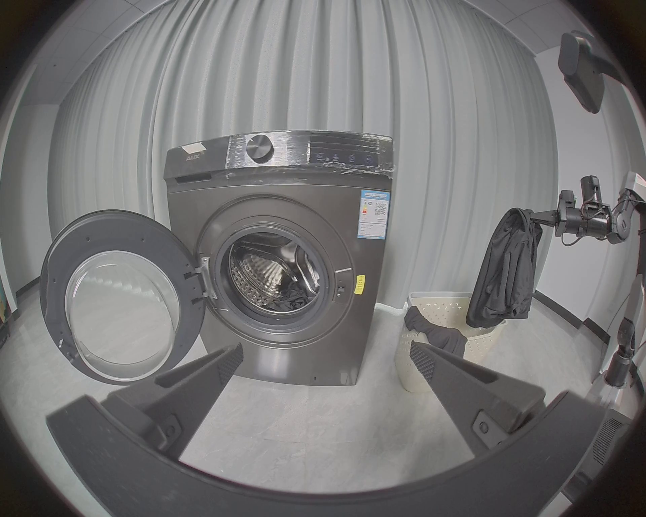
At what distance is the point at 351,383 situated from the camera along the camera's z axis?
23.52 inches

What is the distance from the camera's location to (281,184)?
1.193 feet

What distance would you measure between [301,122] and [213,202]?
689 millimetres

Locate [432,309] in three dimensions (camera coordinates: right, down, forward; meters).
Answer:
(0.487, 0.235, 0.684)

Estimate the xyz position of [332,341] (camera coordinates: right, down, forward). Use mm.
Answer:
(30, 262, 511)

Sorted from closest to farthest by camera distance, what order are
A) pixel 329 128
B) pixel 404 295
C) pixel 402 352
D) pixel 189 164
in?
1. pixel 189 164
2. pixel 402 352
3. pixel 329 128
4. pixel 404 295

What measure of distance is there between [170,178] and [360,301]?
0.619m

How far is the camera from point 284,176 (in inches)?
14.05

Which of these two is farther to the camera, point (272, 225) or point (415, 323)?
point (415, 323)

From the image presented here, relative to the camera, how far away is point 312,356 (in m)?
0.536

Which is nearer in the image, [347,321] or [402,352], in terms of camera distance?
[347,321]

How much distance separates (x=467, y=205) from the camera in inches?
35.05

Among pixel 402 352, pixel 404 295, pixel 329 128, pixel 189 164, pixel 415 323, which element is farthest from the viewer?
pixel 404 295

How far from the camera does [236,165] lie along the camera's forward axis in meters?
0.341

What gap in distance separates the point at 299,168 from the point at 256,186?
105mm

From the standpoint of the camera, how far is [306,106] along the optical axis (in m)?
0.712

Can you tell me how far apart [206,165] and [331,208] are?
31.8cm

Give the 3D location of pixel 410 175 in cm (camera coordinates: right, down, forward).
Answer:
(49.8, -46.2, 87.0)

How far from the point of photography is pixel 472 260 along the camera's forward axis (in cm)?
102.4

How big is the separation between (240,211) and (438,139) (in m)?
1.107

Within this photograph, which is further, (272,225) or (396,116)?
(396,116)

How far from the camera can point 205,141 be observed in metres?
0.332

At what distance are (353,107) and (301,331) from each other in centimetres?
103.4
